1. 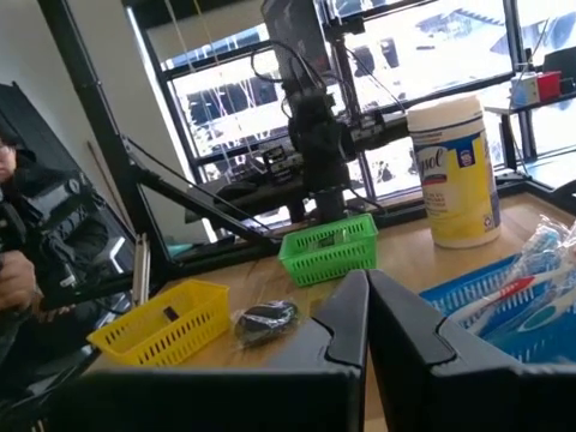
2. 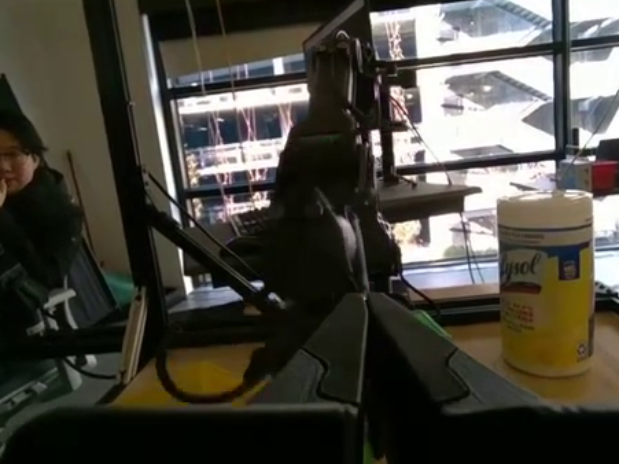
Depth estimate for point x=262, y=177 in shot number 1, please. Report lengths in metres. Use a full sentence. Measured from the camera, point x=262, y=177 in shot number 1 is 1.17 m away.
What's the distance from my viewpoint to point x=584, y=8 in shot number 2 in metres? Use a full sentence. Point x=584, y=8 in shot number 2 sits 3.08 m from the camera.
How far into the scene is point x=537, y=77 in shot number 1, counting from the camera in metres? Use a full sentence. The camera's distance to point x=537, y=77 in shot number 1 comes out to 1.93 m.
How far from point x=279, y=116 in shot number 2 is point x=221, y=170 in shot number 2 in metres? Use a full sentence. In the real scene, point x=221, y=170 in shot number 2 and point x=279, y=116 in shot number 2 are separated by 0.62 m, point to point.
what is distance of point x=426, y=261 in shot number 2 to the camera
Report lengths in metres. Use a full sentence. The depth of point x=426, y=261 in shot number 2 is 3.39 m.
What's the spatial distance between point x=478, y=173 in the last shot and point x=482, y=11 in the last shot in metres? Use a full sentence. From point x=478, y=173 in the last shot to point x=482, y=11 in the last shot it is 1.17 m.
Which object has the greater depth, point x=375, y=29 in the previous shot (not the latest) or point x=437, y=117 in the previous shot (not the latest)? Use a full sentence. For point x=375, y=29 in the previous shot (not the latest) versus point x=437, y=117 in the previous shot (not the latest), the deeper object is point x=375, y=29 in the previous shot (not the latest).
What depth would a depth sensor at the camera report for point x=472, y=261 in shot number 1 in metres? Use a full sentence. The z-distance from the camera to point x=472, y=261 in shot number 1 is 0.50 m.
